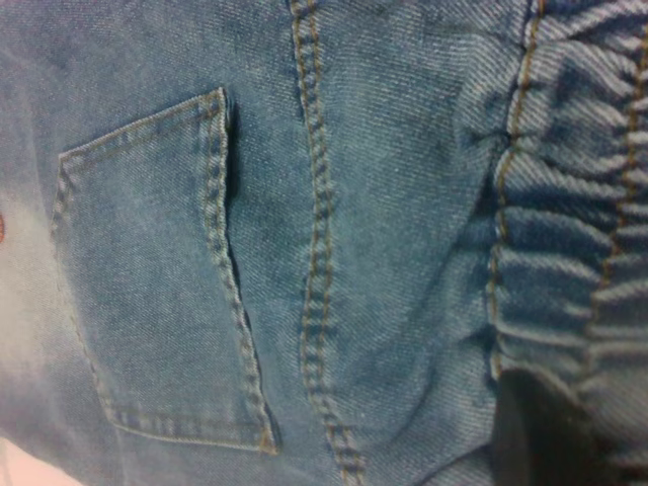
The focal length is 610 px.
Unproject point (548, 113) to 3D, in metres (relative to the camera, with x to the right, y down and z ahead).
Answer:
(0.039, -0.023, 0.106)

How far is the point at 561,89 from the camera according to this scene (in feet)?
0.34

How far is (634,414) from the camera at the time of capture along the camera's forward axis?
0.11 meters

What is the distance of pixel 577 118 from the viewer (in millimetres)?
104

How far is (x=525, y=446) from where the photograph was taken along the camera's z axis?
95 millimetres

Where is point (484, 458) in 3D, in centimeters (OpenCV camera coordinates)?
(3.4, 4.3, 12.6)

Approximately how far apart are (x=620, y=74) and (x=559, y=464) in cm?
6.2

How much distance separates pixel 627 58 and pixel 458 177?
0.03 m

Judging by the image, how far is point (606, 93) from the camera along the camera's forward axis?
0.333 feet

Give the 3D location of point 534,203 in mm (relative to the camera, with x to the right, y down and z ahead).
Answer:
(38, -8, 111)

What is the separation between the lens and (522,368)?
0.385 feet

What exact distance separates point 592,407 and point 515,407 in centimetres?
1.5

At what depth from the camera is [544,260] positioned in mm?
111

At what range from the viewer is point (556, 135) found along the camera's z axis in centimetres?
10.6

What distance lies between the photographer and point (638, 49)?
99 mm

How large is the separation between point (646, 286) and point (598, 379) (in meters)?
0.02
